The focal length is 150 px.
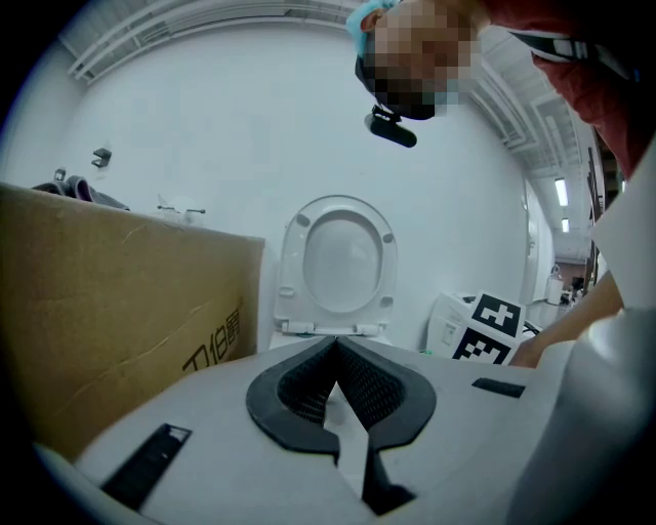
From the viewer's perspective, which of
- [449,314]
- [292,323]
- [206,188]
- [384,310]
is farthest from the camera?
[449,314]

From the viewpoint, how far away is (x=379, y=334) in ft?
1.45

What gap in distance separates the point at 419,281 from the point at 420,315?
20.7cm

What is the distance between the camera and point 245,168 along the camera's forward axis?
1.774 feet

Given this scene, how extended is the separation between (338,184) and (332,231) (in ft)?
1.05

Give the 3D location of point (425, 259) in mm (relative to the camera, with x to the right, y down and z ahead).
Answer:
(515, -7, 757)

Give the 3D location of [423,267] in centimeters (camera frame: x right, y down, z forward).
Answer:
(50.3, 3.2, 75.8)

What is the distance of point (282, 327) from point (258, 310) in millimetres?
290

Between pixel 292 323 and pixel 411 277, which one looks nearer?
pixel 292 323

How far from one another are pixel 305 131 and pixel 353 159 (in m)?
0.25

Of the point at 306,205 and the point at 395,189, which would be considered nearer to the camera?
the point at 306,205

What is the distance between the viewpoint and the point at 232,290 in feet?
1.07

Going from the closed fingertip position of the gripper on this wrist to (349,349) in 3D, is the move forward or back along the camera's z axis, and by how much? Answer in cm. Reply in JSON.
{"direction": "back", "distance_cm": 2.1}

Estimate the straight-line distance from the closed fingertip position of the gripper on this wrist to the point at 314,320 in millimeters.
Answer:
326

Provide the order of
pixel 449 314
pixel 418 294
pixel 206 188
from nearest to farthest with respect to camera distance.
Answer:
pixel 206 188 < pixel 449 314 < pixel 418 294

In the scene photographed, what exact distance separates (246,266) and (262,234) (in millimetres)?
214

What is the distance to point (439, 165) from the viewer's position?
742 mm

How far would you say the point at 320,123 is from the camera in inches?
23.16

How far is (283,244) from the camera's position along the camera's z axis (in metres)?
0.39

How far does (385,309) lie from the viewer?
452 mm

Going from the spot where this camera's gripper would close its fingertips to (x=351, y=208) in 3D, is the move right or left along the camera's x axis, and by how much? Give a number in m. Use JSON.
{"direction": "right", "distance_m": 0.053}

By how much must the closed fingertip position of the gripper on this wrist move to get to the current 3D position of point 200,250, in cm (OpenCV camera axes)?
(-19.7, -6.9, 7.6)

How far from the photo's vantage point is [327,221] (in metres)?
0.43

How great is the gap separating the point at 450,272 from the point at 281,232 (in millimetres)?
968

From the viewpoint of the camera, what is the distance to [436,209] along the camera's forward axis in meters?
0.75

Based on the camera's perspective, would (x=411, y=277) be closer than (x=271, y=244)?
No

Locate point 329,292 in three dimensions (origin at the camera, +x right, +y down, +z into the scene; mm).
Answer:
(-2, 88, 425)
